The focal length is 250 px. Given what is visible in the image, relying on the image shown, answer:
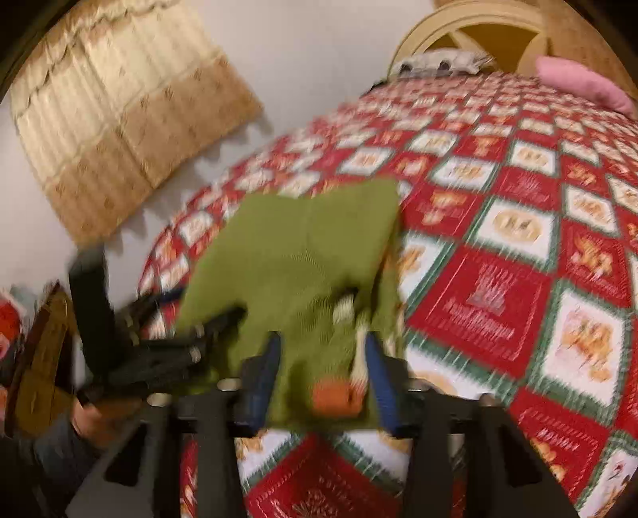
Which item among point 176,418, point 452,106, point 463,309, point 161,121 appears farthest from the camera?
point 161,121

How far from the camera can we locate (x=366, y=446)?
121mm

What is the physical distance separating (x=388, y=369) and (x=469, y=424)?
0.039 meters

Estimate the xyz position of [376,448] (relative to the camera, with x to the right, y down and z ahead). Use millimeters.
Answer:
(34, 107, 117)

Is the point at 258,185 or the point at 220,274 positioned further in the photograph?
the point at 258,185

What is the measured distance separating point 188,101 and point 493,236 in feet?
5.683

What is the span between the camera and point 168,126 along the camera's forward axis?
1.084 m

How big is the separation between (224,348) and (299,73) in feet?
6.824

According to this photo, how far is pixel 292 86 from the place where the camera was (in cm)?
149.9

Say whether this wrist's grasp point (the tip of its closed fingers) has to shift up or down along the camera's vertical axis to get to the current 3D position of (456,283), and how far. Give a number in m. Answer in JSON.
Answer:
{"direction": "up", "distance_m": 0.028}

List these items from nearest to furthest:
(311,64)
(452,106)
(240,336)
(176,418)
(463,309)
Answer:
(176,418), (463,309), (240,336), (452,106), (311,64)

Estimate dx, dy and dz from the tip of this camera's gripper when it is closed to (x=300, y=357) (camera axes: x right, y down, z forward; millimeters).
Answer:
(-16, 24, 37)

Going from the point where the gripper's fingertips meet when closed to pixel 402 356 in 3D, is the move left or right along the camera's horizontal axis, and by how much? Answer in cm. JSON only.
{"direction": "right", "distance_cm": 5.5}

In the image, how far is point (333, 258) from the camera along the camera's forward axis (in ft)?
0.613

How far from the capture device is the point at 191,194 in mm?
1439

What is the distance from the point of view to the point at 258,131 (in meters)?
1.554

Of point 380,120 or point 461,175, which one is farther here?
point 380,120

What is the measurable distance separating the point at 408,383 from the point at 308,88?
84.95 inches

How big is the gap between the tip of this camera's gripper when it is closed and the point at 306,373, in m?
0.045

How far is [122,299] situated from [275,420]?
182.2 cm

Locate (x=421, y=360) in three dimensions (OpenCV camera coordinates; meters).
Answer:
(0.068, 0.060, 0.148)

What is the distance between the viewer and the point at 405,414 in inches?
2.60

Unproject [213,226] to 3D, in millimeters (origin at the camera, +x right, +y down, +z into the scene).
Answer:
(-224, -95, 471)

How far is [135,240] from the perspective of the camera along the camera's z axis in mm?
1271

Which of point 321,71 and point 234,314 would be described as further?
point 321,71

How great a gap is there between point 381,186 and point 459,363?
0.181m

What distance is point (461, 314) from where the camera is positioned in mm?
155
